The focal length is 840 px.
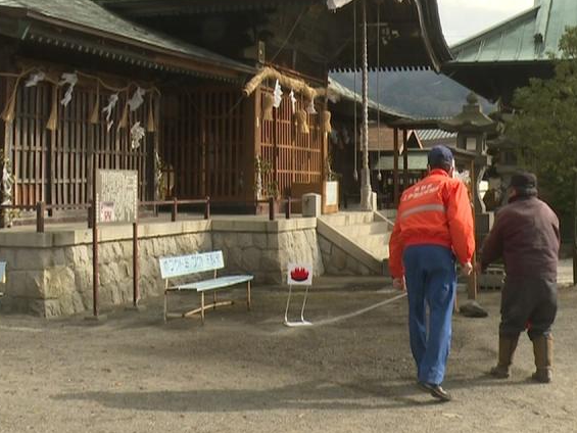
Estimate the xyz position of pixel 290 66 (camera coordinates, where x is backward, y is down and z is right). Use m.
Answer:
(-15.76, -2.84, 0.04)

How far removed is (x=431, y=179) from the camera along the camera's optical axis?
22.2 ft

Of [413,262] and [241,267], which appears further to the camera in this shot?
[241,267]

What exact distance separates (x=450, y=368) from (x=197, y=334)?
9.78 ft

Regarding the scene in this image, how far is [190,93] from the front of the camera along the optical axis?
14735 mm

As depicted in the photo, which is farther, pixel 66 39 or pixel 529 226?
pixel 66 39

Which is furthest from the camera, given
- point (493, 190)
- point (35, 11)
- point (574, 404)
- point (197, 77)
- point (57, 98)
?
point (493, 190)

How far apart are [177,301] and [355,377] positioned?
186 inches

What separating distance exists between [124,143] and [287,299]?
3.81 metres

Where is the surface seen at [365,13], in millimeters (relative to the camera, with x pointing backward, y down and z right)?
(-16277, -4001, 1514)

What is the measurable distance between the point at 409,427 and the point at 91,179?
7.76 meters

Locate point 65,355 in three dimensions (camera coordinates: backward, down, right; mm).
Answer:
(-8241, 1322, -2120)

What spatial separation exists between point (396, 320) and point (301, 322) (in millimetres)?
1122

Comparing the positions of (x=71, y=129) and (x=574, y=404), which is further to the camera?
(x=71, y=129)

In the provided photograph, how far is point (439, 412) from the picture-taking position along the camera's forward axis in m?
6.28

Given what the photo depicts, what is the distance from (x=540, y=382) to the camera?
7.08 m

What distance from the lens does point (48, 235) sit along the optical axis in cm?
1013

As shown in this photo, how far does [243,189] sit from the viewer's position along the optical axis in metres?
14.5

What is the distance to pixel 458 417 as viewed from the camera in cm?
613

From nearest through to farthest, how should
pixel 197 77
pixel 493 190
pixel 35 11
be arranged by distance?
1. pixel 35 11
2. pixel 197 77
3. pixel 493 190

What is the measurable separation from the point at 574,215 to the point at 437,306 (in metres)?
6.96

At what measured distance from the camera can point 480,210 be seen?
1377 centimetres

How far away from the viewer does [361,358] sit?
8.04 metres
